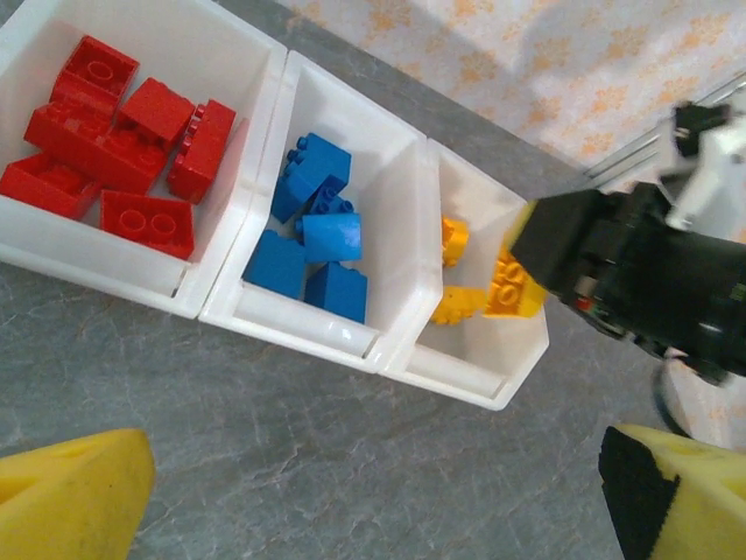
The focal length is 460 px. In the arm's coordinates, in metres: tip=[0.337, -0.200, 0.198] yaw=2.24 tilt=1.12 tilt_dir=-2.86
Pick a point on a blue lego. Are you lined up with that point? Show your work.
Blue lego: pixel (338, 288)
Going straight down, the gripper lands at: (143, 508)
Error right in the image ≈ 0.081 m
Error up in the image ≈ 0.132 m
Image right, in the arm's axes = (cos(yaw), sin(yaw)) = (cos(2.24), sin(2.24)) = (-0.620, 0.784)
Image up, in the arm's axes = (-sin(yaw), cos(yaw)) = (-0.784, -0.620)
Move = error right * image right + error up * image up = 0.081 * (-0.620, 0.784) + 0.132 * (-0.784, -0.620) = (-0.154, -0.018) m
Goal = tip + move = (0.337, -0.200) + (-0.154, -0.018) = (0.183, -0.218) m
Distance to move = sqrt((-0.154)^2 + (-0.018)^2) = 0.155 m
Lined up (within 0.02 m)? 0.155 >= 0.02, so no
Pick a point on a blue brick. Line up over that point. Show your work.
Blue brick: pixel (332, 236)
Going straight down, the gripper lands at: (143, 508)
Error right in the image ≈ 0.069 m
Error up in the image ≈ 0.163 m
Image right, in the arm's axes = (cos(yaw), sin(yaw)) = (cos(2.24), sin(2.24)) = (-0.620, 0.784)
Image up, in the arm's axes = (-sin(yaw), cos(yaw)) = (-0.784, -0.620)
Move = error right * image right + error up * image up = 0.069 * (-0.620, 0.784) + 0.163 * (-0.784, -0.620) = (-0.171, -0.047) m
Goal = tip + move = (0.337, -0.200) + (-0.171, -0.047) = (0.166, -0.247) m
Distance to move = sqrt((-0.171)^2 + (-0.047)^2) = 0.177 m
Already lined up (within 0.02 m)? 0.177 >= 0.02, so no
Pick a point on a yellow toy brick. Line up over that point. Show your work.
Yellow toy brick: pixel (459, 303)
Going straight down, the gripper lands at: (143, 508)
Error right in the image ≈ 0.193 m
Error up in the image ≈ 0.154 m
Image right, in the arm's axes = (cos(yaw), sin(yaw)) = (cos(2.24), sin(2.24)) = (-0.620, 0.784)
Image up, in the arm's axes = (-sin(yaw), cos(yaw)) = (-0.784, -0.620)
Move = error right * image right + error up * image up = 0.193 * (-0.620, 0.784) + 0.154 * (-0.784, -0.620) = (-0.240, 0.056) m
Goal = tip + move = (0.337, -0.200) + (-0.240, 0.056) = (0.097, -0.144) m
Distance to move = sqrt((-0.240)^2 + 0.056^2) = 0.246 m
Already lined up (within 0.02 m)? 0.246 >= 0.02, so no
